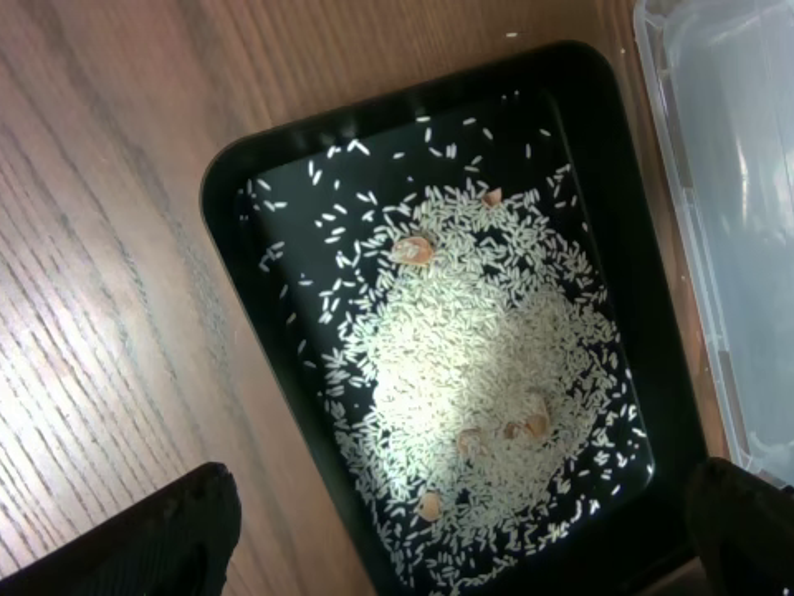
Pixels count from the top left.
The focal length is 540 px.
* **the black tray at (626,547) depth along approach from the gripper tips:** 0.154 metres.
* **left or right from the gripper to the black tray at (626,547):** Right.
